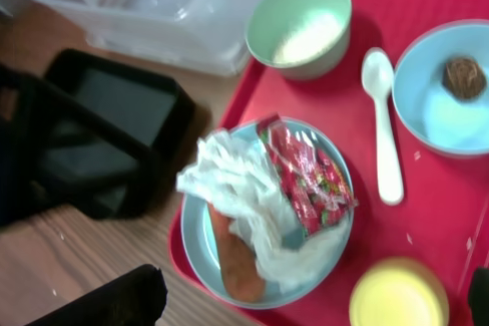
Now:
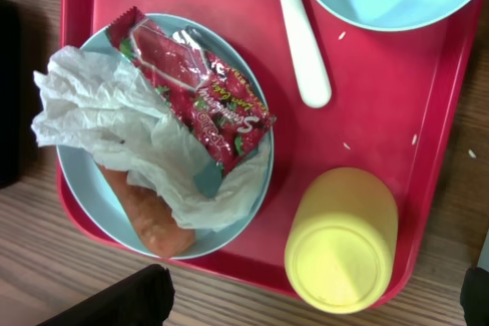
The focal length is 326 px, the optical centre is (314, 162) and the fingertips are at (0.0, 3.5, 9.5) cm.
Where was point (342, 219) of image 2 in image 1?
[403, 274]
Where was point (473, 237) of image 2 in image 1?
out of view
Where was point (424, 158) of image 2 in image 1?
[477, 262]
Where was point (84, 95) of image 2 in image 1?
[227, 161]
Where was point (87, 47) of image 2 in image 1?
[235, 133]
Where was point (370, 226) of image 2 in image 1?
[426, 285]
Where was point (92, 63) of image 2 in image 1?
[235, 143]
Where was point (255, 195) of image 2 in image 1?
[326, 263]
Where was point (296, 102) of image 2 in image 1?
[374, 198]
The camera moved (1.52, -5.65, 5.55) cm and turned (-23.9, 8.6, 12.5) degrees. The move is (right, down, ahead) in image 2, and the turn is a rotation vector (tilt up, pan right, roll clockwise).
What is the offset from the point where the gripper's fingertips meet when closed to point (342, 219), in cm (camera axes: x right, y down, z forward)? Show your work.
Match in image 1: (403, 274)
Lens distortion: small
Corrected for the turn = (403, 274) rotated by (23.9, -8.6, -12.5) degrees = (355, 118)
Disparity in y = 118 - 219 = -101 px
Pixels from centre = 118 - 162 = -44 px
Depth = (focal length * move down - pixels from centre * move ahead) / disparity = (326 * (-5.65) - (-44) * 5.55) / (-101) = (-1841.9 - (-244.2)) / (-101) = -1597.7 / (-101) = 15.8 cm
Right of the camera = (x - centre x) * depth / focal length = (342 - 314) * 15.8 / 326 = 1.4 cm
Down from the camera = (y - centre y) * depth / focal length = (219 - 162) * 15.8 / 326 = 2.8 cm
Offset = (right, down, depth) - fingertips = (1.4, 2.8, 15.8) - (0.0, 3.5, 9.5) = (1.4, -0.7, 6.3) cm
Between the fingers? no
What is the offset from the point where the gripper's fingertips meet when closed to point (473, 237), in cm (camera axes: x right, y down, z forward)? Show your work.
Match in image 1: out of view, so can't triangulate
Depth by eye ≈ 23.5 cm
Right of the camera = (x - centre x) * depth / focal length = (473 - 314) * 23.5 / 326 = 11.5 cm
Down from the camera = (y - centre y) * depth / focal length = (237 - 162) * 23.5 / 326 = 5.4 cm
Offset = (right, down, depth) - fingertips = (11.5, 5.4, 23.5) - (0.0, 3.5, 9.5) = (11.5, 1.9, 14.0) cm
Between the fingers? no
